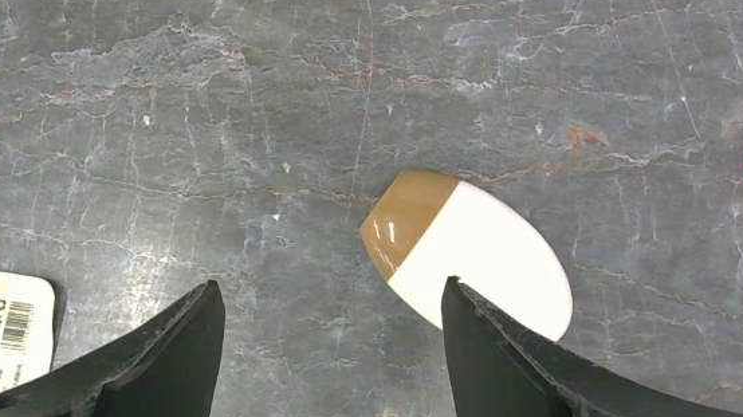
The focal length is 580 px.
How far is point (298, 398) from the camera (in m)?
0.27
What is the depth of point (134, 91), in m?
0.28
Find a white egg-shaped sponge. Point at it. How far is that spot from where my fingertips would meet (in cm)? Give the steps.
Where the fingertips would meet: at (331, 295), depth: about 15.0 cm
White egg-shaped sponge: at (475, 250), depth: about 24.9 cm
Ahead = object depth - fingertip depth = 24.9 - 15.0 = 9.9 cm
Right of the fingertips: about 6.1 cm
Down from the fingertips: about -0.8 cm
Distance = sqrt(ahead^2 + right^2 + down^2) = sqrt(9.9^2 + 6.1^2 + (-0.8)^2) = 11.7 cm
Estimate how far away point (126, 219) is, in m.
0.28
